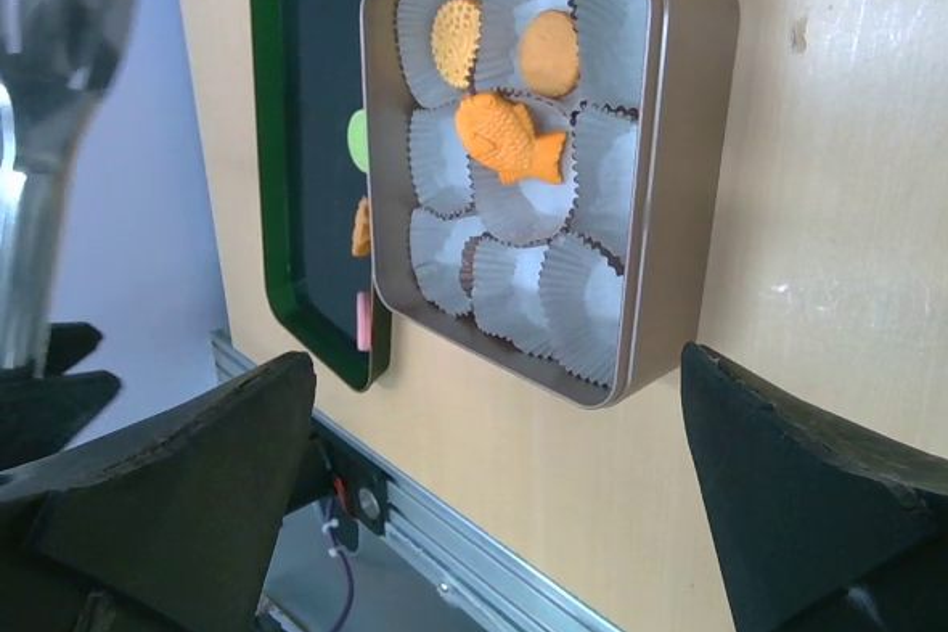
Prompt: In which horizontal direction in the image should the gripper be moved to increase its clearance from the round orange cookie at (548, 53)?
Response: left

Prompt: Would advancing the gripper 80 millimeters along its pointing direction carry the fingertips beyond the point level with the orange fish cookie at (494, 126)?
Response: nope

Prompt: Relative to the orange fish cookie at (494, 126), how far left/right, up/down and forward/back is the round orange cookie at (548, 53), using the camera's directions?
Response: 26 millimeters to the right / 33 millimeters up / 6 millimeters back

